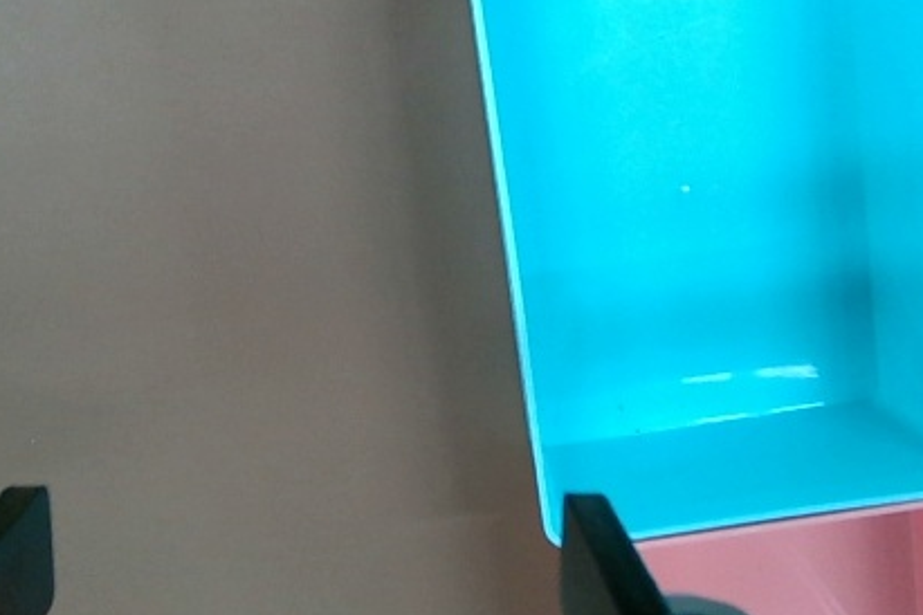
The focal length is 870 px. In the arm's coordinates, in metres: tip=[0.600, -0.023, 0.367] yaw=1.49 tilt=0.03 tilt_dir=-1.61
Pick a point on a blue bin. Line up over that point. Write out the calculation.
Blue bin: pixel (737, 81)
Where the gripper would land: (366, 222)
Gap right in the image ≈ 0.225 m
Gap up in the image ≈ 0.084 m
Image right, in the arm's axes = (cos(yaw), sin(yaw)) = (cos(1.49), sin(1.49)) = (0.081, 0.997)
Image up, in the arm's axes = (-sin(yaw), cos(yaw)) = (-0.997, 0.081)
Move = gap right · image right + gap up · image up = 0.225 · (0.081, 0.997) + 0.084 · (-0.997, 0.081) = (-0.066, 0.231) m
New position = tip + move = (0.600, -0.023) + (-0.066, 0.231) = (0.534, 0.208) m
Distance to move = √((-0.066)² + 0.231²) = 0.240 m
Already lined up (within 0.02 m)? 0.240 ≥ 0.02, so no
